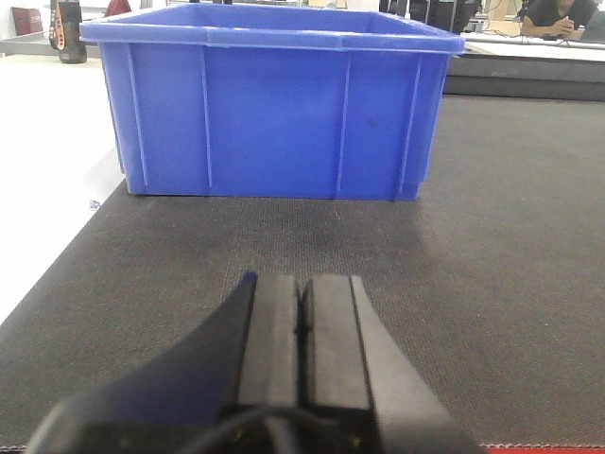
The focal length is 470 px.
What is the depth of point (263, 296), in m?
0.10
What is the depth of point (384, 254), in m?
0.41
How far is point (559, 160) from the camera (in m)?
0.67
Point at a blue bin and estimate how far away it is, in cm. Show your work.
Pixel: (268, 105)
Opposite edges: (108, 98), (440, 104)
Size in the image = sqrt((440 - 108)**2 + (104 - 98)**2) = 332 px
Actual size ~ 32.1 cm
Depth = focal length * actual size / size in the image = 470 * 32.1 / 332 = 45.4 cm
